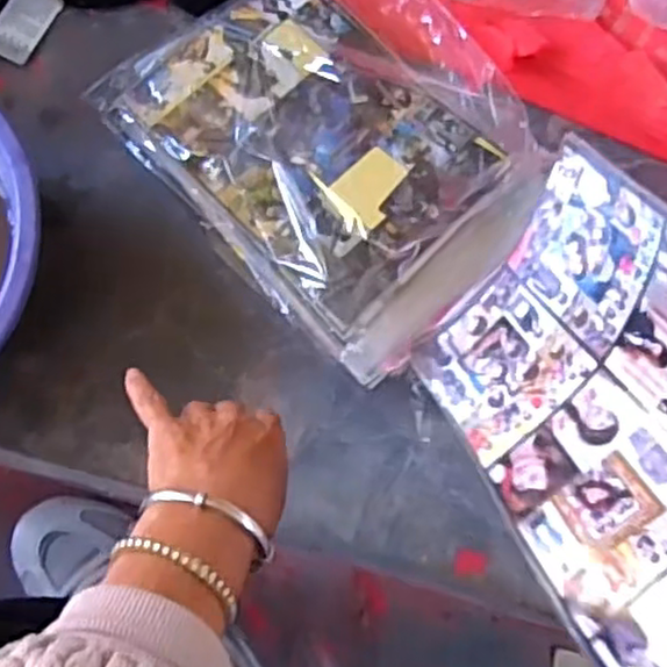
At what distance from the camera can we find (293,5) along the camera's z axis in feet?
2.083

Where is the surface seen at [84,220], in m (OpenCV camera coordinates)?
(-0.201, -0.092, 0.627)

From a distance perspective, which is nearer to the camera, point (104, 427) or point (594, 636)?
point (594, 636)

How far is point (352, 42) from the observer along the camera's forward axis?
63.3cm

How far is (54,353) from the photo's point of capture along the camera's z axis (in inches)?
23.18

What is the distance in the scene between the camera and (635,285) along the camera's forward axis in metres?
0.449

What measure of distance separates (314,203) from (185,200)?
0.098 metres

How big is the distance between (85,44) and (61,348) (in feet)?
0.876

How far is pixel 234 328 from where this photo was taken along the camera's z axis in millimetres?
597

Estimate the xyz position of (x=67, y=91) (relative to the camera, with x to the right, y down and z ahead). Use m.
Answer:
(-0.226, -0.206, 0.648)

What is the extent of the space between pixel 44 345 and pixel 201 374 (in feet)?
0.393

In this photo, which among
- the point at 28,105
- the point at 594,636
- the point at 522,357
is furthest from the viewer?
the point at 28,105

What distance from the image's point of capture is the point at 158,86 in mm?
615

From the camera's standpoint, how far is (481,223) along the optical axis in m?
0.602

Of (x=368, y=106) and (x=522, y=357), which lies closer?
(x=522, y=357)

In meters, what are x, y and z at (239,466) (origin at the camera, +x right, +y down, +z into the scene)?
(-0.046, 0.062, 0.401)

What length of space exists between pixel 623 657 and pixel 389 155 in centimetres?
36.2

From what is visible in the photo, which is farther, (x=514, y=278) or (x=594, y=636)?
(x=514, y=278)

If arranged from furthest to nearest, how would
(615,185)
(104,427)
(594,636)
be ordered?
(104,427) > (615,185) > (594,636)

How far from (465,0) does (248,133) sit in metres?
0.233

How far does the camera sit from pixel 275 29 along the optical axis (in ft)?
2.048

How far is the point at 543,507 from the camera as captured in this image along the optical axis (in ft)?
1.463

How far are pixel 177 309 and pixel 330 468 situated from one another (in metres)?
0.161
